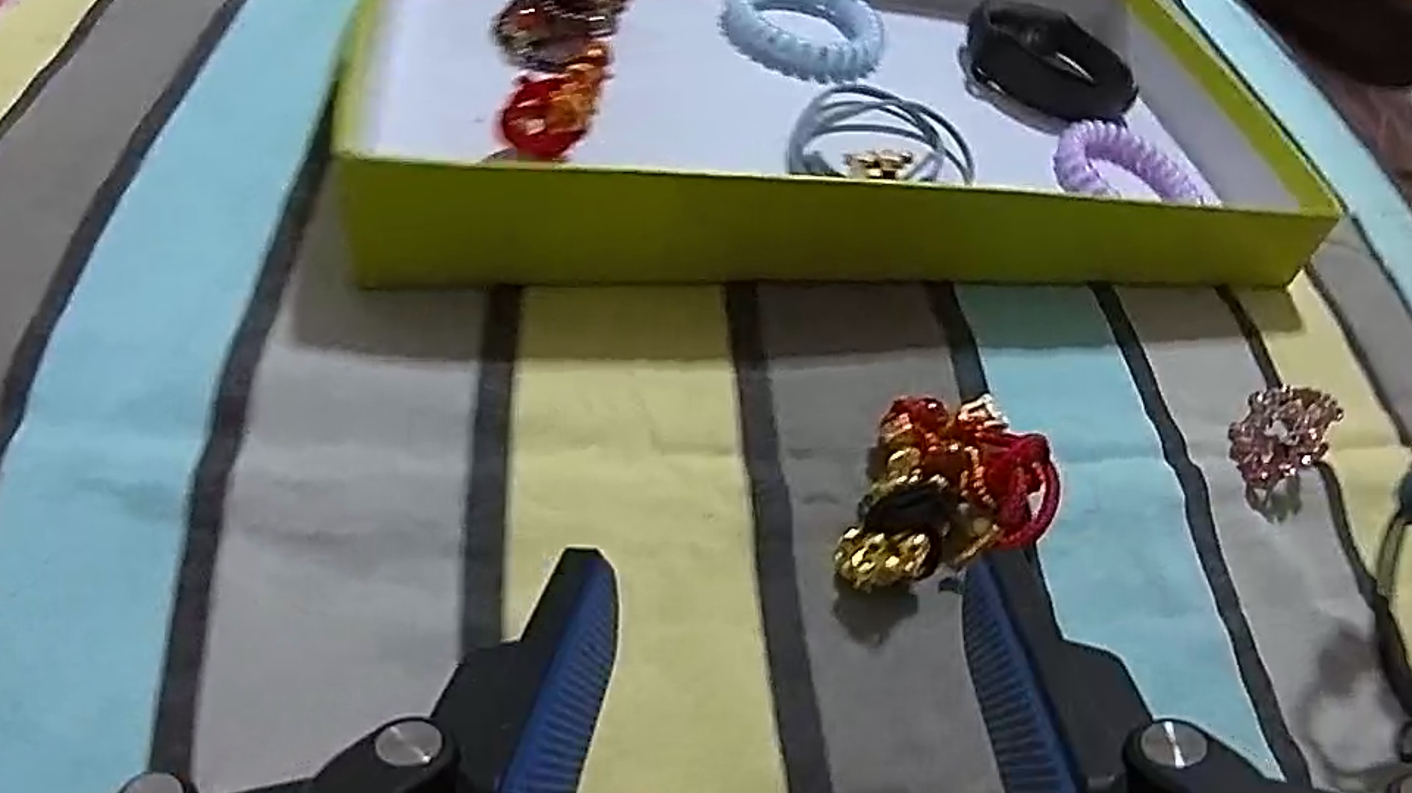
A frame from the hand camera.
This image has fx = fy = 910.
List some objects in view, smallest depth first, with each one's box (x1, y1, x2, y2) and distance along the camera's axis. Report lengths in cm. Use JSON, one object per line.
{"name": "red gold hair tie", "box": [835, 396, 1061, 590], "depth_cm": 16.2}
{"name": "red gold hair tie", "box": [498, 41, 611, 162], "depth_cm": 19.9}
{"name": "pink beaded brooch", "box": [1227, 386, 1343, 507], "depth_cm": 21.3}
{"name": "light blue coil bracelet", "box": [786, 84, 976, 185], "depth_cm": 25.3}
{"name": "purple coil hair tie", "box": [1053, 122, 1218, 204], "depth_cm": 26.9}
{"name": "black hair tie", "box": [964, 1, 1137, 122], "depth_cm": 27.8}

